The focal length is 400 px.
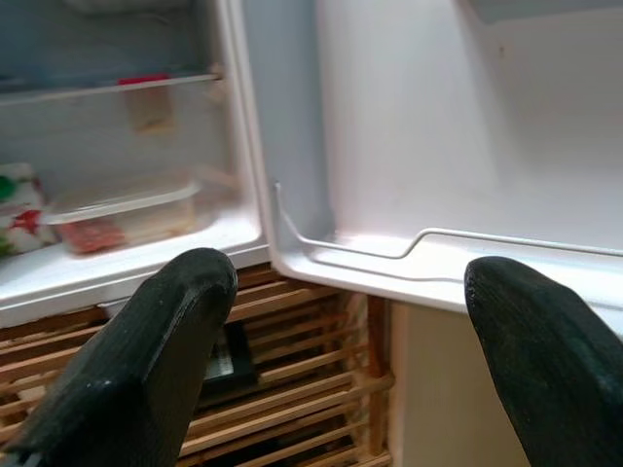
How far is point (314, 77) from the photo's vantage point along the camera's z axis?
1.076 ft

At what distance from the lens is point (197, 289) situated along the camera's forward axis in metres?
0.08

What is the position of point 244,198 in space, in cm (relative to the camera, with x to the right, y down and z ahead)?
(-10.2, -4.9, 56.9)

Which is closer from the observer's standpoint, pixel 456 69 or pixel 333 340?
pixel 456 69

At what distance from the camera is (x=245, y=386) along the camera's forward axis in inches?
21.97

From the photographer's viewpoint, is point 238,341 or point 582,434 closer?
point 582,434

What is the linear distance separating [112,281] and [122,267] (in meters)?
0.02

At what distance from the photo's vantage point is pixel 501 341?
0.273 ft

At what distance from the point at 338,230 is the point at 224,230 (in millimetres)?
198

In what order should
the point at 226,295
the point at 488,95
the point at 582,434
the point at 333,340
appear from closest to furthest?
the point at 582,434 → the point at 226,295 → the point at 488,95 → the point at 333,340

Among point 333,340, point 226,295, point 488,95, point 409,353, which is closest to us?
point 226,295

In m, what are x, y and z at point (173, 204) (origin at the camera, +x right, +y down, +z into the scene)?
(-0.178, -0.035, 0.497)

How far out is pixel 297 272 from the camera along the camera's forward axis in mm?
349

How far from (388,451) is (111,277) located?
52.5 centimetres

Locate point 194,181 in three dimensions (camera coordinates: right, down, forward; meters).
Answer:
(-0.160, -0.068, 0.520)

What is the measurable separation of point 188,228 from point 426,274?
0.33 m

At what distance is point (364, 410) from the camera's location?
0.67 metres

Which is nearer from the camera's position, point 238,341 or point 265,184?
point 265,184

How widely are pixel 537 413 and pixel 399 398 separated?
1.835ft

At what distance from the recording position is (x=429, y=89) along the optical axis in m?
0.29

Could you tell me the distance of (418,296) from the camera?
293mm

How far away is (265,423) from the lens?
1.746ft
